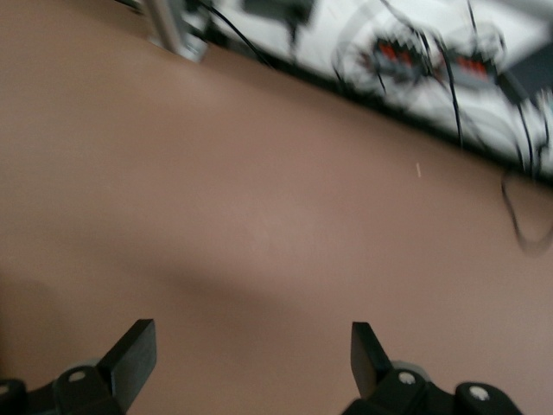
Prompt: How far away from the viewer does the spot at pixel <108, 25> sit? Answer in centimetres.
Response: 51.5 cm.

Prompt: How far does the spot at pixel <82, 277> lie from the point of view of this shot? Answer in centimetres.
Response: 48.1 cm.

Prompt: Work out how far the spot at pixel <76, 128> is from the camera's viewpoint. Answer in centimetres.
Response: 49.8 cm.

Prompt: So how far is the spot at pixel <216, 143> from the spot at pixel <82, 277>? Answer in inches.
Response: 10.9 in.

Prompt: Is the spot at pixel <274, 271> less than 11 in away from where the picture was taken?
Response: No.

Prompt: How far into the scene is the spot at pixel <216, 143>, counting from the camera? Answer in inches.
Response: 20.3 in.

